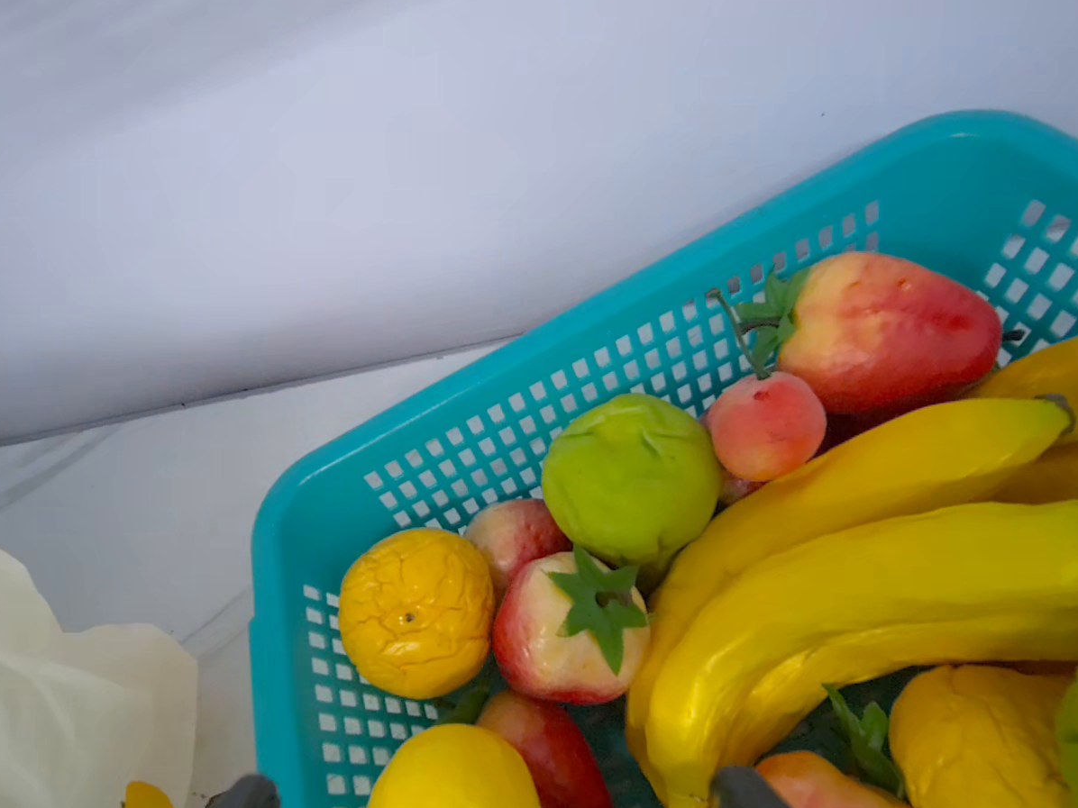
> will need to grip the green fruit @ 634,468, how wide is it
roughly 2.7 inches
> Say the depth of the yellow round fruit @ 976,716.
I'd estimate 7.3 inches.
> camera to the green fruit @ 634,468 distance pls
Roughly 9.4 inches.
